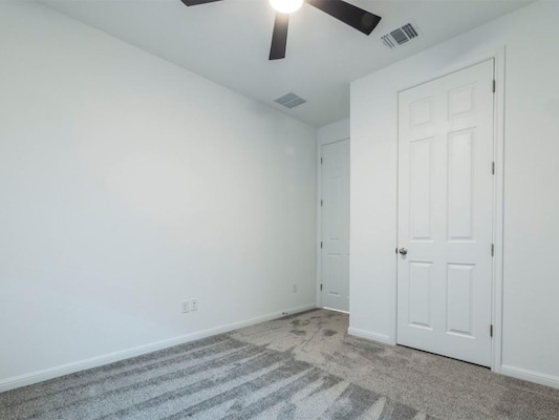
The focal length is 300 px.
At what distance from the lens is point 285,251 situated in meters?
4.31

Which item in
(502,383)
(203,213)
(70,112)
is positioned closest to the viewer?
(502,383)

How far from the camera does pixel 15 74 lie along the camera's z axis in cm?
233

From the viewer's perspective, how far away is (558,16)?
83.4 inches

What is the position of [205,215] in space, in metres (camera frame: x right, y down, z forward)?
(-0.83, 0.06, 3.43)

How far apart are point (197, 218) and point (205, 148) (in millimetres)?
797

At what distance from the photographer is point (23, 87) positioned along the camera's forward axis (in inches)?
93.1

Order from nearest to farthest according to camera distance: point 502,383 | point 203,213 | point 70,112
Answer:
point 502,383, point 70,112, point 203,213

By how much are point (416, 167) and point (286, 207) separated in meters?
1.93

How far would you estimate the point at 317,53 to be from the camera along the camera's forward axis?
9.52 feet

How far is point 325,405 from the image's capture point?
1933mm

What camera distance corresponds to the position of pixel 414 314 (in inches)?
113

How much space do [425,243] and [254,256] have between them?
6.69 feet

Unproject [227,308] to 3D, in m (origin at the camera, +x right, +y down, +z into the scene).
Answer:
(-0.60, 1.14, 3.57)

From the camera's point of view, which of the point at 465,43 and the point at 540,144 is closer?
the point at 540,144

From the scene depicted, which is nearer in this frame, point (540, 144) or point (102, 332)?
point (540, 144)

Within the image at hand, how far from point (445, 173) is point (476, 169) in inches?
10.1

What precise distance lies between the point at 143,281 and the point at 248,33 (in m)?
2.45

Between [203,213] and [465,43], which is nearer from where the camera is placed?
[465,43]

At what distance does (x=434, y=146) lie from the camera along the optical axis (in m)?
2.79

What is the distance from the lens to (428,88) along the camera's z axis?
2.85 metres

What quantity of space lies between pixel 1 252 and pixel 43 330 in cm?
65

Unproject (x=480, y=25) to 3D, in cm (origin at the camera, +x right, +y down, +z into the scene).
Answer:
(170, -155, 249)
